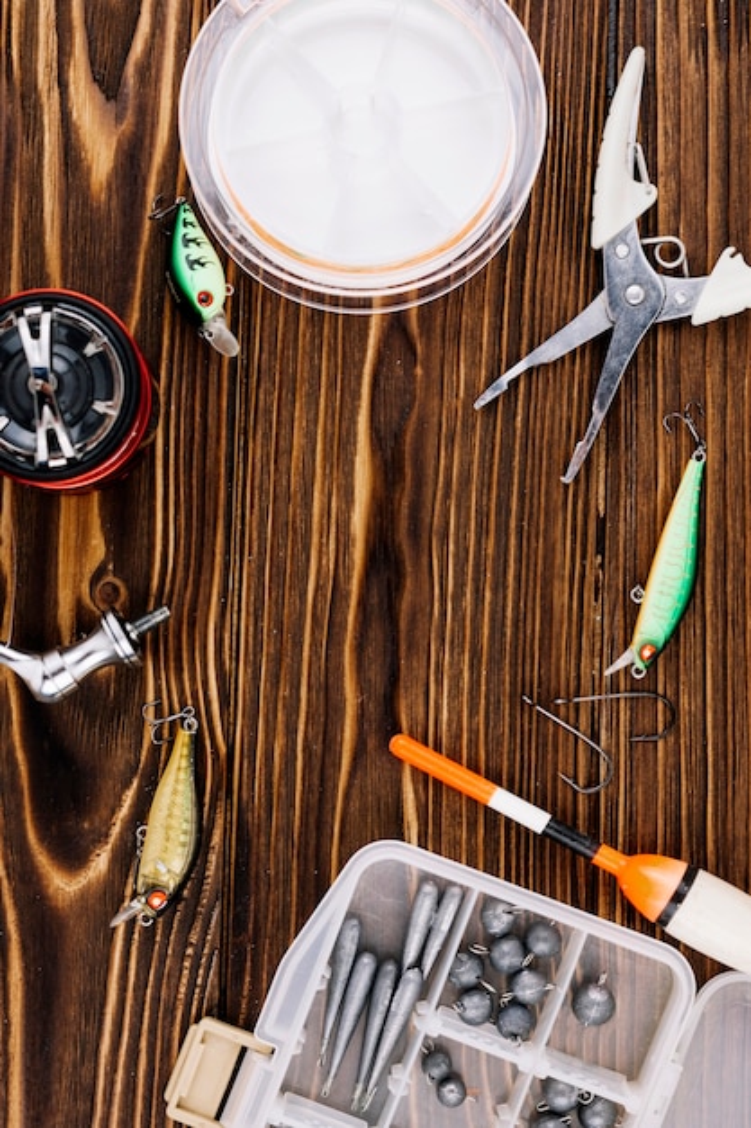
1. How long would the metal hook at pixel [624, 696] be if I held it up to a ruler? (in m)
0.038 m
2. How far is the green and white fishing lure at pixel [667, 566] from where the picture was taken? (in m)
0.587 m
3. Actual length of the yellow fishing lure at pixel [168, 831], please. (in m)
0.067 m
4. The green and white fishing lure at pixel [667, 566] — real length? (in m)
0.083 m
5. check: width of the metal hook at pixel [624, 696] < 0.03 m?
Yes
